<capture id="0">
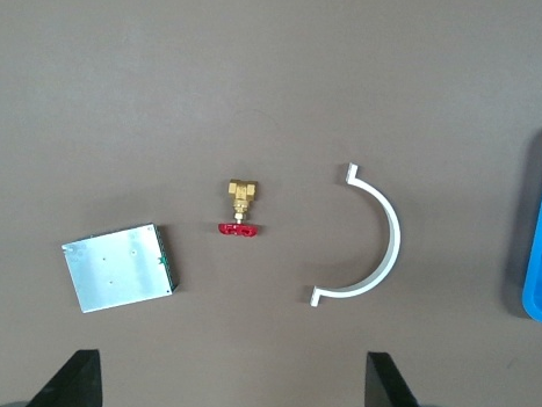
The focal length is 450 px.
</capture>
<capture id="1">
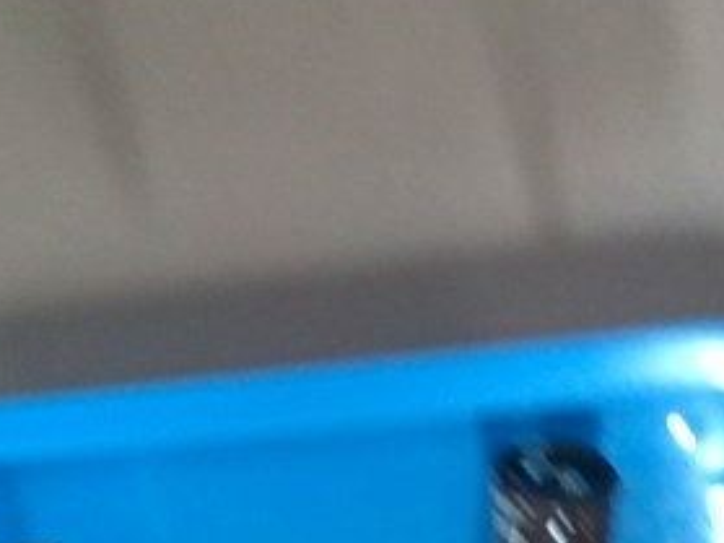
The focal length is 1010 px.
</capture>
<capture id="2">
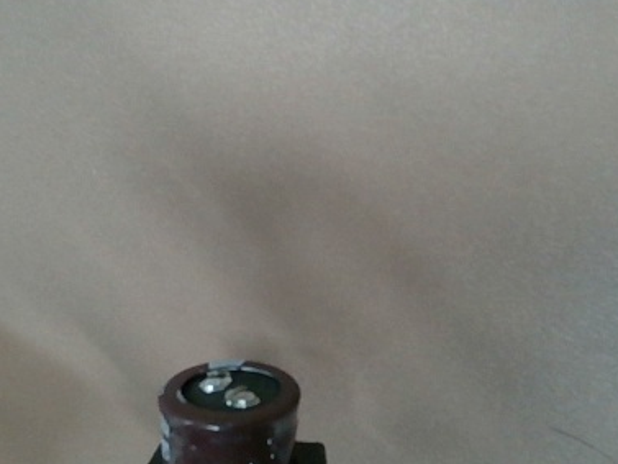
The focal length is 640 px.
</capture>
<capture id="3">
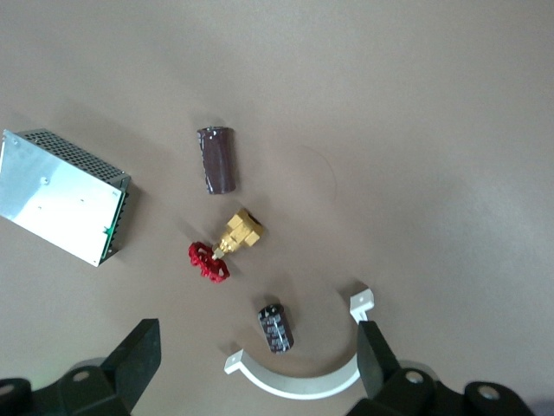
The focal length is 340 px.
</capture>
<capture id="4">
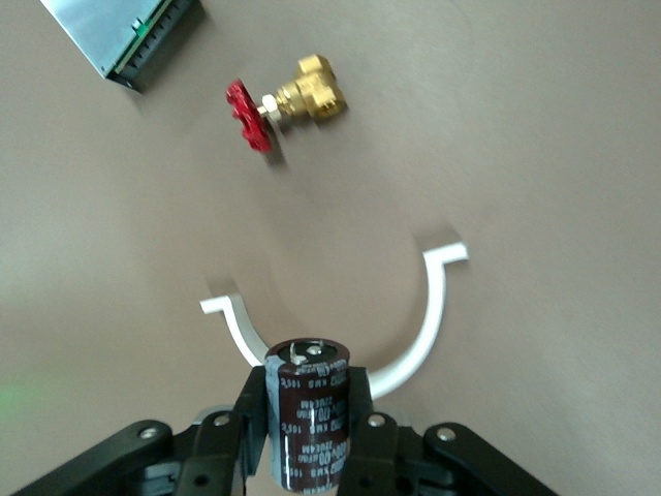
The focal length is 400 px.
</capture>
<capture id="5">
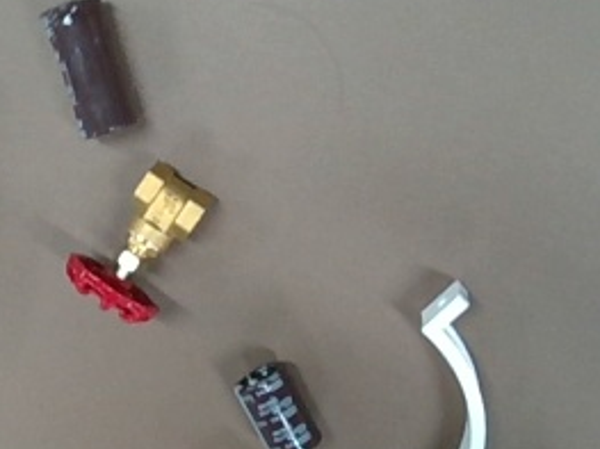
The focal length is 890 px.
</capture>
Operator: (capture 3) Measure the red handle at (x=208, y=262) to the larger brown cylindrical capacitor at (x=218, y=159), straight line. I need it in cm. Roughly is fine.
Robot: It's about 10 cm.
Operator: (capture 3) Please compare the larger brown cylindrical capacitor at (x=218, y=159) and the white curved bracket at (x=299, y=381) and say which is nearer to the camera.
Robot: Looks like the larger brown cylindrical capacitor.
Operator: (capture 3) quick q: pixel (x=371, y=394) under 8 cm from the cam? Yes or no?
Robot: No.
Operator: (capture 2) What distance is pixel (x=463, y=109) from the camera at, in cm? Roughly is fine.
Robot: Roughly 16 cm from the viewpoint.
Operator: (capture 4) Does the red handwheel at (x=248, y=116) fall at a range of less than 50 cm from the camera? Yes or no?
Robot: Yes.
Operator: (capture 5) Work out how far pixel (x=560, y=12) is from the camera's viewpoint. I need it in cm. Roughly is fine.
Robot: The camera is 43 cm from pixel (x=560, y=12).
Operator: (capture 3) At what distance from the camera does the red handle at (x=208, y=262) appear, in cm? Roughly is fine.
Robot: Approximately 34 cm.
